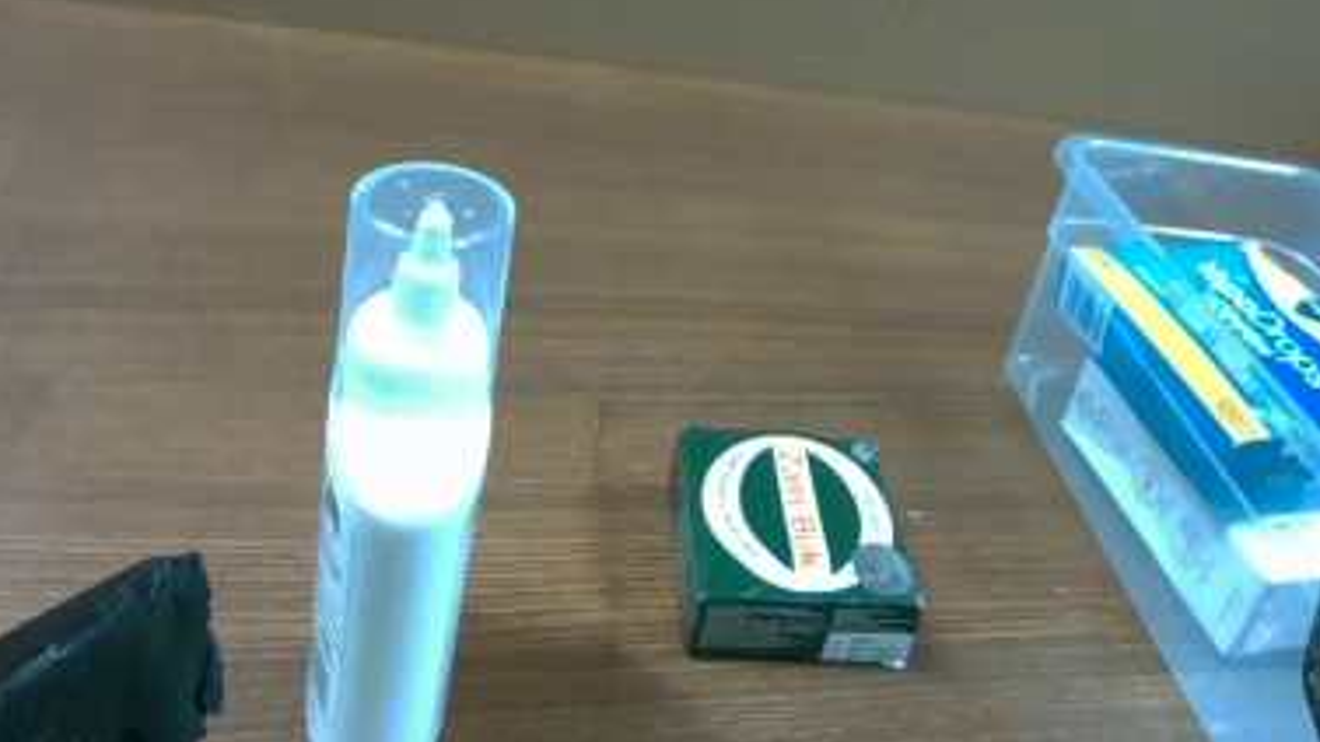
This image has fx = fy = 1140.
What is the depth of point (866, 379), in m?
0.427
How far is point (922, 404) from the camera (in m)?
0.422
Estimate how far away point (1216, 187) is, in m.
0.435
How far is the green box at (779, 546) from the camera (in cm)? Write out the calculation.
Actual size ≈ 6.3 cm
Endpoints: (676, 541), (904, 553)
Size in the image = sqrt((904 - 676)^2 + (553 - 541)^2) = 228 px
Distance = focal length * actual size / size in the image = 1140 * 6.3 / 228 = 31.5 cm
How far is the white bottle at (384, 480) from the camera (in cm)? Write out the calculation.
Actual size ≈ 2.7 cm
Endpoints: (328, 474), (478, 491)
Size in the image = sqrt((478 - 328)^2 + (491 - 474)^2) = 151 px
Distance = focal length * actual size / size in the image = 1140 * 2.7 / 151 = 20.4 cm
